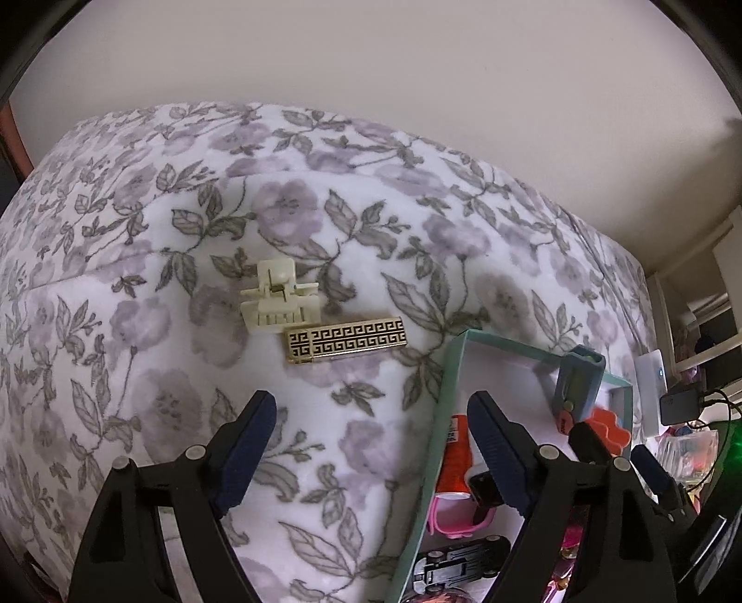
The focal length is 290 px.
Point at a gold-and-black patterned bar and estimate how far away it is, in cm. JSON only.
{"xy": [347, 342], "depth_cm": 18.5}
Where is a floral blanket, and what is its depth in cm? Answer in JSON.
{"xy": [139, 279], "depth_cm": 18.3}
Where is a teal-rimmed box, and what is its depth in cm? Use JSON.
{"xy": [448, 367], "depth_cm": 19.4}
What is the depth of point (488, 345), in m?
0.200
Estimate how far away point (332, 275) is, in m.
0.216
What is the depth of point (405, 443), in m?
0.182
